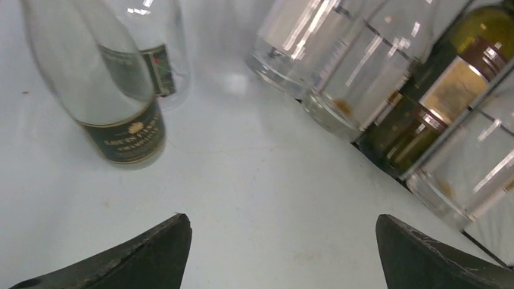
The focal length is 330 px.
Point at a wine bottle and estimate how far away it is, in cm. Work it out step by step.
Location: (473, 53)
Edge pixels: (428, 59), (474, 98)
Apparent size = √((474 − 428)² + (98 − 59)²) = 60 px
True size ≈ 6.6 cm
Distance = focal length × true size / apparent size = 330 × 6.6 / 60 = 36.3 cm
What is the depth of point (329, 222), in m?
0.404
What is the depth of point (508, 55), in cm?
33.5
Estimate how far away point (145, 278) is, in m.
0.103
